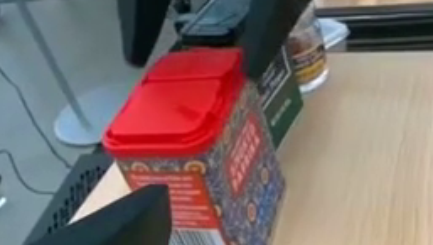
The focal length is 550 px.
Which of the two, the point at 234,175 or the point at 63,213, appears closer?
the point at 234,175

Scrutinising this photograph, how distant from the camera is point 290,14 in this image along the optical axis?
0.716 feet

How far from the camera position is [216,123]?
8.23 inches

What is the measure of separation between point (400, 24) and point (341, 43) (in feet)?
0.403

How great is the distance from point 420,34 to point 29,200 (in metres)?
1.584

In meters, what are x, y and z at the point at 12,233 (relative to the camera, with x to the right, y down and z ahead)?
(-0.617, 0.341, 1.782)

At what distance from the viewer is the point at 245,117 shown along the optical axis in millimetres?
232

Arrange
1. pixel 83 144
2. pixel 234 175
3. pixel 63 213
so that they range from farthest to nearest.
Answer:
pixel 83 144 → pixel 63 213 → pixel 234 175

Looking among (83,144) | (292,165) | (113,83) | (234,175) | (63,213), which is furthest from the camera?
(113,83)

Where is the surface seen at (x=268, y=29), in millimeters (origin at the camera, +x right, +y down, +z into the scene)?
(21, -36, 212)

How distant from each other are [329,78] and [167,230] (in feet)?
0.857

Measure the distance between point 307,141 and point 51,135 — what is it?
1.979 metres

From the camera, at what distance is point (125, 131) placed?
0.217m

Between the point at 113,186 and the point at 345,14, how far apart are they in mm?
454

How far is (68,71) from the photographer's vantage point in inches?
100.38

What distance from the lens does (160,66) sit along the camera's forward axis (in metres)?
0.248

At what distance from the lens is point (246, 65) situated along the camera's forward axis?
212 millimetres

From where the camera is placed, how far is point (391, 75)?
0.332 meters

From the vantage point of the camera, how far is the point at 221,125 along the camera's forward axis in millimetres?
212

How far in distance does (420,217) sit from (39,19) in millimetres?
3169

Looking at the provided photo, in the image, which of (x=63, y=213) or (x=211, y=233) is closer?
(x=211, y=233)

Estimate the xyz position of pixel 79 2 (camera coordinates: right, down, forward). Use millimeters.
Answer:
(-758, -678, 3205)
